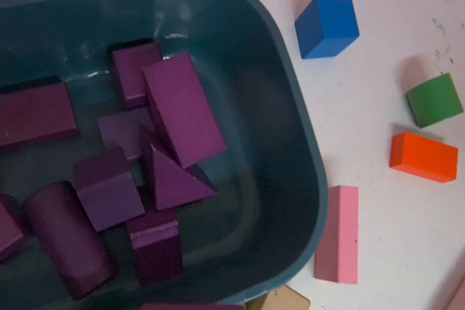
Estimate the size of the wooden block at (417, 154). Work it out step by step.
True size ≈ 5.2 cm
Edges: (392, 147), (456, 167)
Size in pixels = √((456 − 392)² + (167 − 147)²) = 67 px
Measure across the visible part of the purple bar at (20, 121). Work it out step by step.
True size ≈ 3.1 cm
Edges: (14, 92), (26, 145)
Size in pixels = √((26 − 14)² + (145 − 92)²) = 54 px
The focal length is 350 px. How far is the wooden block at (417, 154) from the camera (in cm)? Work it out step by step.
Depth = focal length × true size / size in pixels = 350 × 5.2 / 67 = 27.2 cm
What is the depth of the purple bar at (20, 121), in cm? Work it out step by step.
Depth = focal length × true size / size in pixels = 350 × 3.1 / 54 = 20.1 cm
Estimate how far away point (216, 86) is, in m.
0.242
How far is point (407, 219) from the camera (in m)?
0.266
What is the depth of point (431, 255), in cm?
26.7
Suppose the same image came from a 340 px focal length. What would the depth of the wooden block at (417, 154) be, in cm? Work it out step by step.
Depth = focal length × true size / size in pixels = 340 × 5.2 / 67 = 26.4 cm
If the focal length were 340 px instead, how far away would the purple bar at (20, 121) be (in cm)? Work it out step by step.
Depth = focal length × true size / size in pixels = 340 × 3.1 / 54 = 19.5 cm
